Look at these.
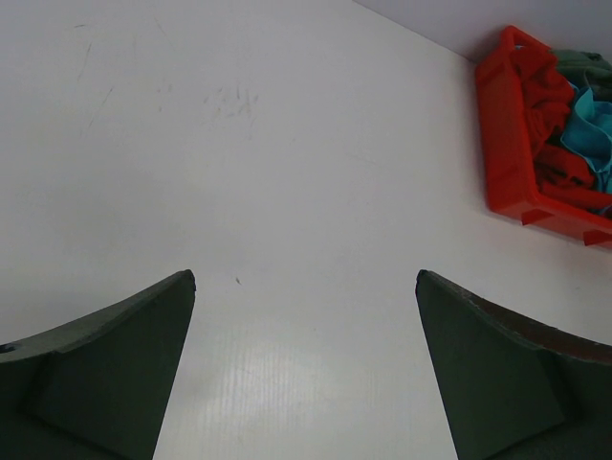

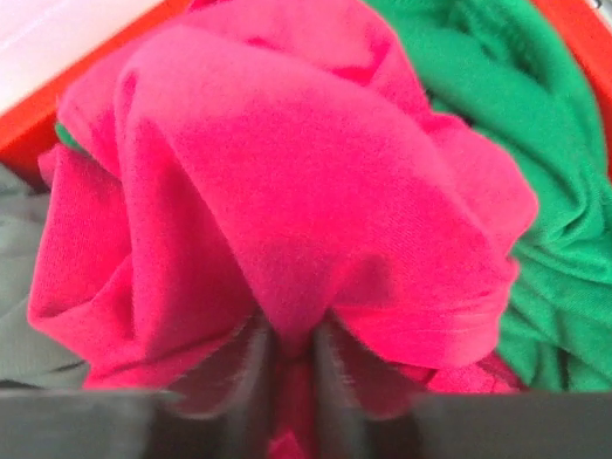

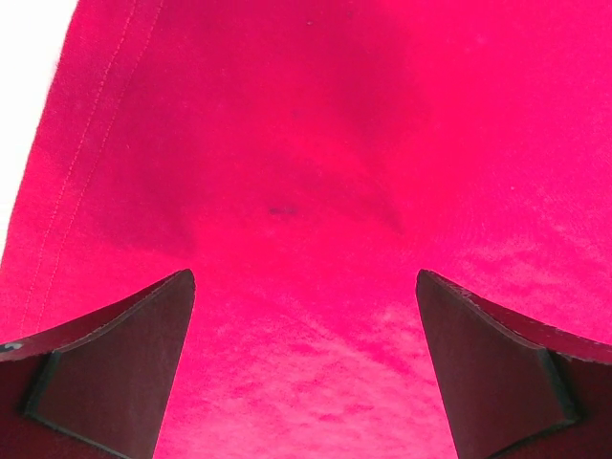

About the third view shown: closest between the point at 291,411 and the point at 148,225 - the point at 148,225
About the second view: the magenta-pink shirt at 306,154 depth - 11.1 cm
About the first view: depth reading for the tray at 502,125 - 52.4 cm
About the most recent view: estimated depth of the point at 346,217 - 15.4 cm
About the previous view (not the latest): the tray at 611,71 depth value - 15.9 cm
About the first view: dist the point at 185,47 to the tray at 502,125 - 42.6 cm
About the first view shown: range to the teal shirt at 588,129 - 48.4 cm
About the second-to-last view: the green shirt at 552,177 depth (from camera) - 15.3 cm
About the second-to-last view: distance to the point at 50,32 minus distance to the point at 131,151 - 6.1 cm
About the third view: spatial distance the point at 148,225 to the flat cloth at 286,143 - 6.6 cm
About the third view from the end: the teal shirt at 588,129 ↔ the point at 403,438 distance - 44.9 cm
